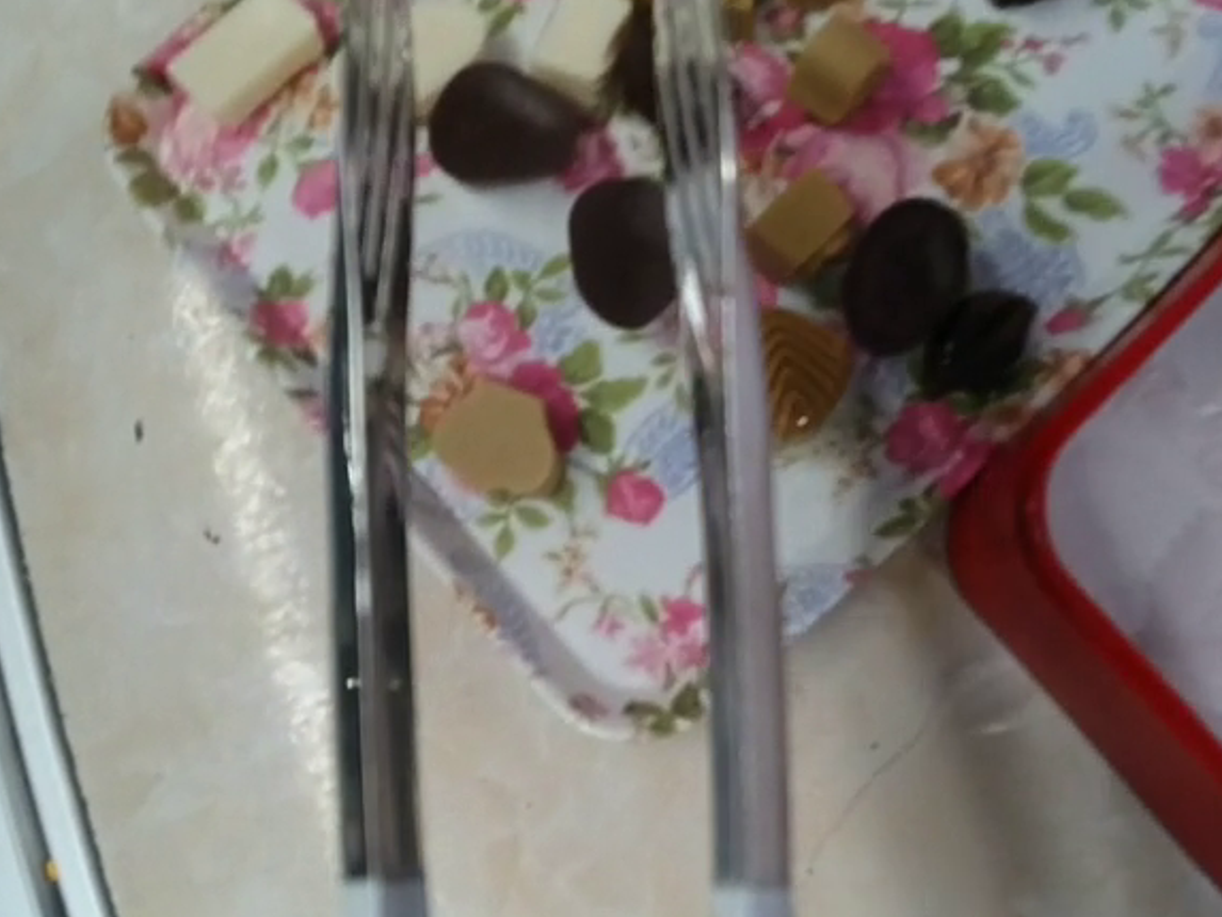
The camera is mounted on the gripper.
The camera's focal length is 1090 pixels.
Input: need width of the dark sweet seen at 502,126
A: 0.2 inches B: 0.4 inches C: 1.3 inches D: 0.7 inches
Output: C
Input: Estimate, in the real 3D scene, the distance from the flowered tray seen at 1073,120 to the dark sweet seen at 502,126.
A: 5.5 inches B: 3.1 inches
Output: A
